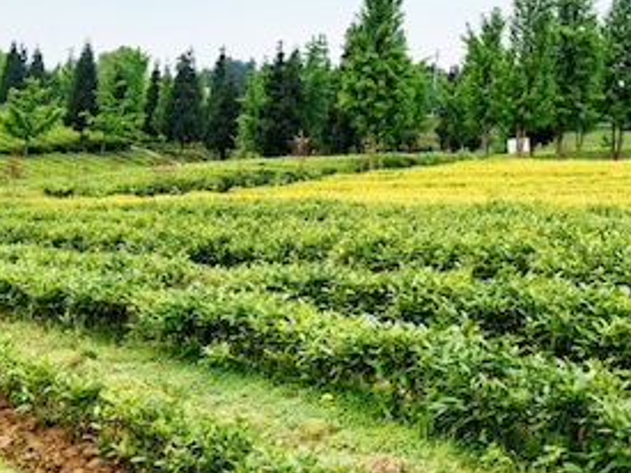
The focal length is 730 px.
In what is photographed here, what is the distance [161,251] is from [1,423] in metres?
9.31

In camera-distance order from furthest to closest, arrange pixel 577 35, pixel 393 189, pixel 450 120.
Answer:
pixel 450 120 → pixel 577 35 → pixel 393 189

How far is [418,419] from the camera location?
6.66 meters

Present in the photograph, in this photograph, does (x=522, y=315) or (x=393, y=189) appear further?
(x=393, y=189)

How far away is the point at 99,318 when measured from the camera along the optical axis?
425 inches

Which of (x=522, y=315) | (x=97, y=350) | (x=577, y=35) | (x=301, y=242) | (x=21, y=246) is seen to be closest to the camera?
(x=522, y=315)

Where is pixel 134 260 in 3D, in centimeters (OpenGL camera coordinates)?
(-324, -42, -1316)

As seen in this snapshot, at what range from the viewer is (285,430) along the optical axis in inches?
252

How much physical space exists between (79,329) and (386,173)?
97.9ft

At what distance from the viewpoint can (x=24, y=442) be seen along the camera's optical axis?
6.66 m

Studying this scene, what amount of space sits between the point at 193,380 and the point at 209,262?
7844 millimetres

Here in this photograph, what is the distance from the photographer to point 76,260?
15.0 m

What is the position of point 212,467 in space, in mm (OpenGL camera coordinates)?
(-713, -1590, -5140)

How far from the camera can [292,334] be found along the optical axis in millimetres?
7693

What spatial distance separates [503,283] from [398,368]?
2.27 m

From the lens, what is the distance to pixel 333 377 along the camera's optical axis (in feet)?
24.6

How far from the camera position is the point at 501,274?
421 inches

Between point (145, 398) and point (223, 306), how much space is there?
8.91ft

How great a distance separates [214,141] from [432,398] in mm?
65771

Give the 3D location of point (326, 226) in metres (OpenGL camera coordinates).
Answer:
(0.26, 0.24, -16.58)

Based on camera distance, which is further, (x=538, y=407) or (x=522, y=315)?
(x=522, y=315)

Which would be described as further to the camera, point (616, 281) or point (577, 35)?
point (577, 35)

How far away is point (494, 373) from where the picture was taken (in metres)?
6.02
